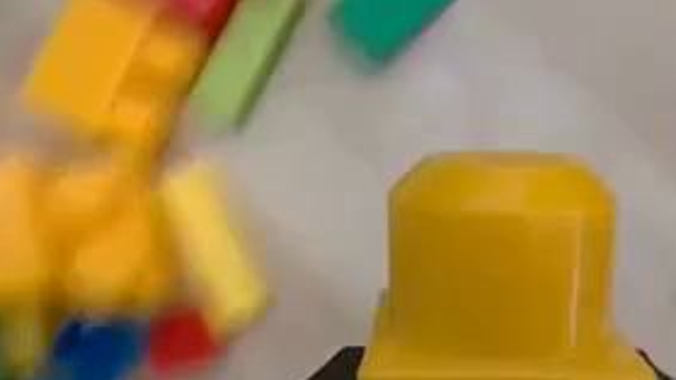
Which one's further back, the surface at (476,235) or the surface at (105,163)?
the surface at (105,163)
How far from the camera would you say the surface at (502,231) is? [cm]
8.0 cm
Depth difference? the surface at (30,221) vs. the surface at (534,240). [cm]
24.9 cm
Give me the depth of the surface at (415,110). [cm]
36.7 cm
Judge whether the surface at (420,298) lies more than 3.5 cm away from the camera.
yes
